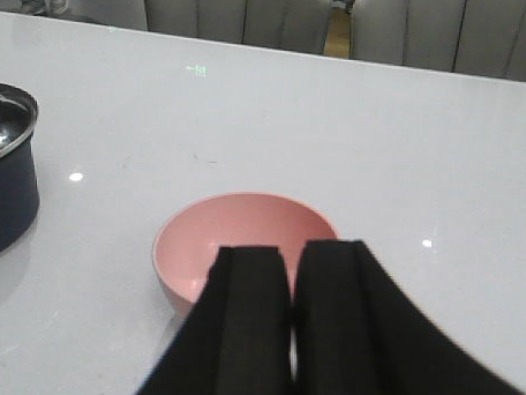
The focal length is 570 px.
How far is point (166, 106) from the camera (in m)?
0.740
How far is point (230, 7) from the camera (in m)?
1.452
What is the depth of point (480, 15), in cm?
126.6
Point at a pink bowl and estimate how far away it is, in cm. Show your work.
Pixel: (233, 218)
Edge pixels: (156, 267), (327, 222)
Size in the image = sqrt((327 - 156)^2 + (267 - 222)^2) = 177 px
Physical size ≈ 13.0 cm
Distance = focal length * physical size / size in the image = 570 * 13.0 / 177 = 41.9 cm
